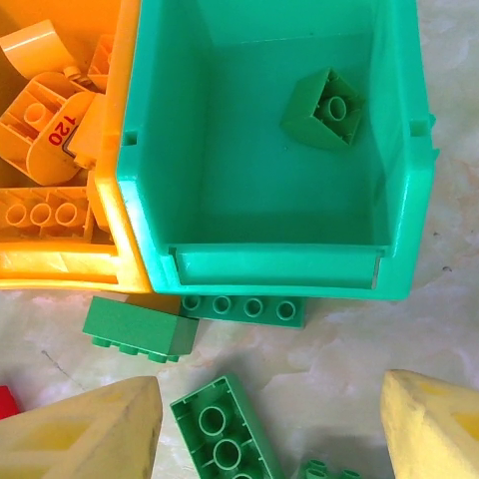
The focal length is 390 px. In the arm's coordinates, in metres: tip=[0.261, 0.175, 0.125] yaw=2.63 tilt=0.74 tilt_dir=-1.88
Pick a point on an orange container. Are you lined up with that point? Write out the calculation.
Orange container: pixel (41, 264)
Spot straight below the gripper: (311, 371)
Error right in the image: about -0.129 m
Error up in the image: about 0.054 m
Image right, in the arm's axes = (cos(yaw), sin(yaw)) = (cos(2.63), sin(2.63)) = (-0.872, 0.490)
Image up, in the arm's axes = (-sin(yaw), cos(yaw)) = (-0.490, -0.872)
Move = error right * image right + error up * image up = -0.129 * (-0.872, 0.490) + 0.054 * (-0.490, -0.872) = (0.086, -0.110) m
Target = tip + move = (0.261, 0.175) + (0.086, -0.110) = (0.347, 0.065) m
Length of the move = sqrt(0.086^2 + (-0.110)^2) = 0.140 m
Lined up (within 0.02 m)? 0.140 >= 0.02, so no
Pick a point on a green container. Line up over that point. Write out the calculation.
Green container: pixel (270, 269)
Spot straight below the gripper: (311, 371)
Error right in the image: about -0.012 m
Error up in the image: about 0.046 m
Image right, in the arm's axes = (cos(yaw), sin(yaw)) = (cos(2.63), sin(2.63)) = (-0.872, 0.490)
Image up, in the arm's axes = (-sin(yaw), cos(yaw)) = (-0.490, -0.872)
Move = error right * image right + error up * image up = -0.012 * (-0.872, 0.490) + 0.046 * (-0.490, -0.872) = (-0.012, -0.046) m
Target = tip + move = (0.261, 0.175) + (-0.012, -0.046) = (0.249, 0.129) m
Length of the move = sqrt((-0.012)^2 + (-0.046)^2) = 0.048 m
Lined up before the move (within 0.02 m)? 0.048 >= 0.02, so no
